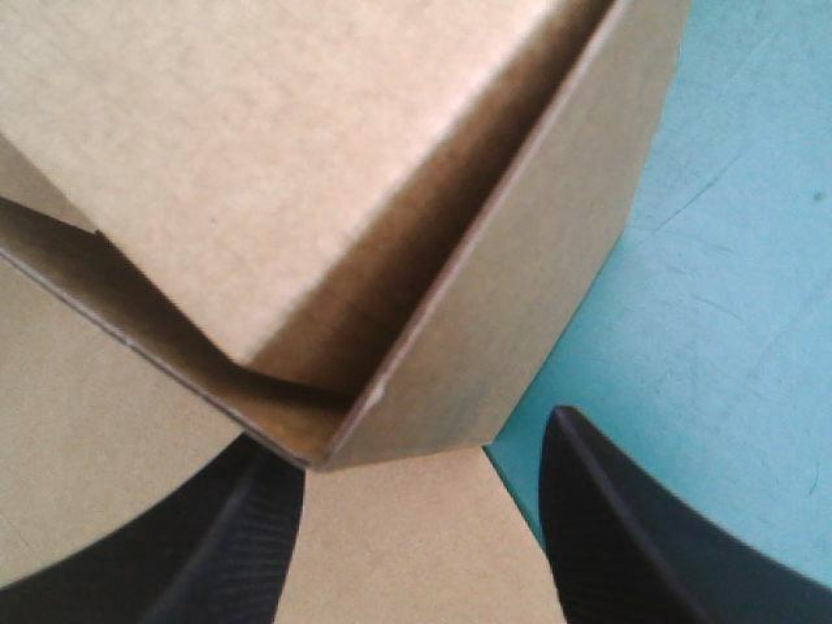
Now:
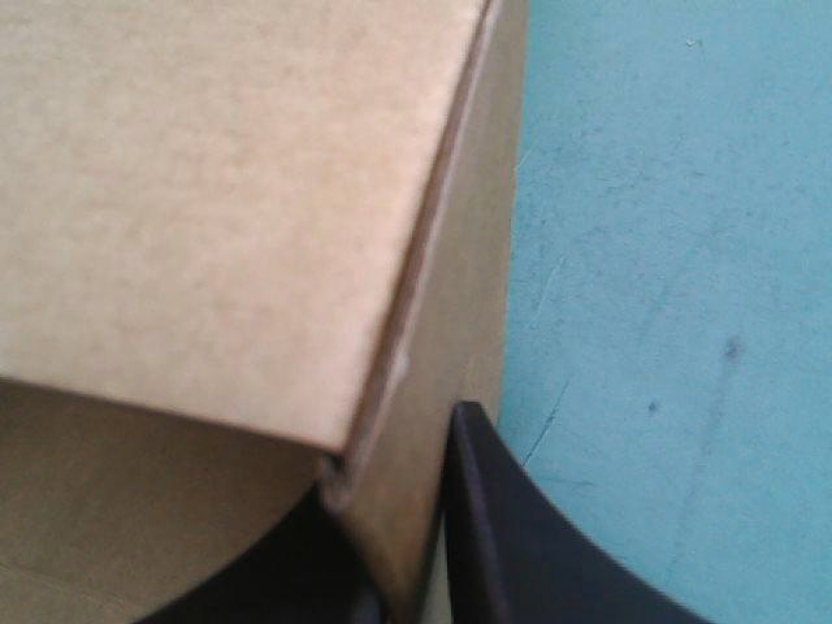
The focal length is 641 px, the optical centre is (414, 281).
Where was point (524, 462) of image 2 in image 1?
[672, 215]
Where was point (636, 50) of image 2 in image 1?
out of view
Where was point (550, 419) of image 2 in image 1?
[709, 184]
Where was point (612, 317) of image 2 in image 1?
[809, 102]
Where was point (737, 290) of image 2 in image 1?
out of view
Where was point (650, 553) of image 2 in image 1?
[764, 319]
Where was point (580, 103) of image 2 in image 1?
out of view
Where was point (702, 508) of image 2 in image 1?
[830, 295]
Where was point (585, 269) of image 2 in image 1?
[798, 48]
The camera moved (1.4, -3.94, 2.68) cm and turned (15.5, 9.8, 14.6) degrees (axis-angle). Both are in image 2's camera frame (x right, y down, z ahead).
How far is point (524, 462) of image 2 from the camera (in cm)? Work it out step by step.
In image 1: (672, 215)
Lens distortion: small
With the camera's turn undone = (672, 215) rotated by (-15.5, -9.8, -14.6) degrees = (550, 341)
Disparity in y = 341 - 462 = -121 px
Pixels from centre = 341 - 281 = 60 px
Depth = (focal length × move down - pixels from centre × move ahead) / disparity = (641 × (-3.94) - 60 × 2.68) / (-121) = (-2525.54 - 160.8) / (-121) = -2686.34 / (-121) = 22.2 cm
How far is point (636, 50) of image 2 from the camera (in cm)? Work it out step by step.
In image 1: out of view, so can't triangulate
Estimated depth ≈ 28.0 cm
